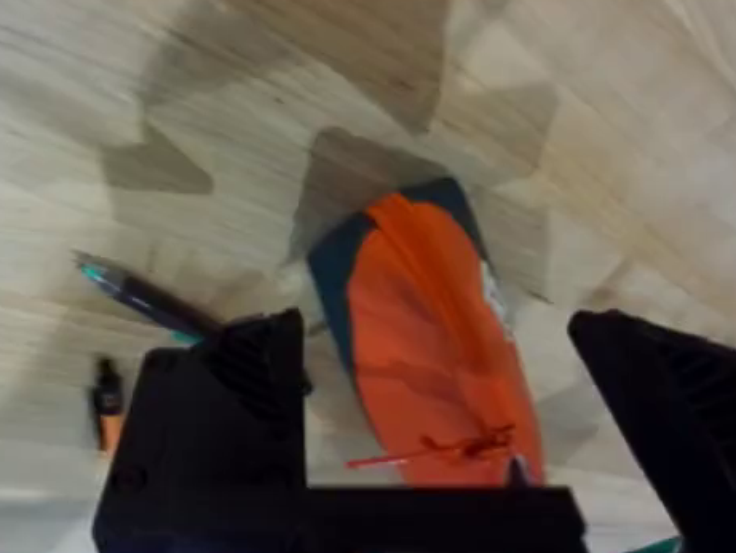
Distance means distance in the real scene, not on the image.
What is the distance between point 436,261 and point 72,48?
14.2 centimetres

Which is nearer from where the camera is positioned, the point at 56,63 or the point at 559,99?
the point at 56,63

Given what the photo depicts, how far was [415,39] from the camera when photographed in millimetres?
217

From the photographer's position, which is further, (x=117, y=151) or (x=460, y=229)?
(x=460, y=229)

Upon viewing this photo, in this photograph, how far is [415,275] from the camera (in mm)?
218

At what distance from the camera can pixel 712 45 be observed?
27.5 centimetres

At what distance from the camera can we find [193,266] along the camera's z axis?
0.797 ft

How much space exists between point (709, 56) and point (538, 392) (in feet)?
0.774

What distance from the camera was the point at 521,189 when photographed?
0.288m

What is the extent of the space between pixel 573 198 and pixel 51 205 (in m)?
0.243

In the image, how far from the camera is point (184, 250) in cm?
23.6

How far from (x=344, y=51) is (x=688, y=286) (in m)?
0.307

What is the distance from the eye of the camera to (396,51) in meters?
0.217

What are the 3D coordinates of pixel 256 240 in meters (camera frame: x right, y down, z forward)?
(-0.048, -0.015, 0.247)

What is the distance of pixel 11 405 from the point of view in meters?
0.253

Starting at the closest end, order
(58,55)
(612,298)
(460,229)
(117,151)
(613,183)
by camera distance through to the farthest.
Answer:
1. (58,55)
2. (117,151)
3. (460,229)
4. (613,183)
5. (612,298)

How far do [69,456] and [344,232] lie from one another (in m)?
0.191

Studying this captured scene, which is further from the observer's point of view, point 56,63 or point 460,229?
point 460,229

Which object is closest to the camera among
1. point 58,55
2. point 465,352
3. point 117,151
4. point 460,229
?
point 58,55

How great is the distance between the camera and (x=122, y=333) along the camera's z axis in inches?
9.87

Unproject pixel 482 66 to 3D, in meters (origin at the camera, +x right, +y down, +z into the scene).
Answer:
(0.044, -0.082, 0.235)

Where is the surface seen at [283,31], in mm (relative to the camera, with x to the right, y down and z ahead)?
(-29, -83, 195)
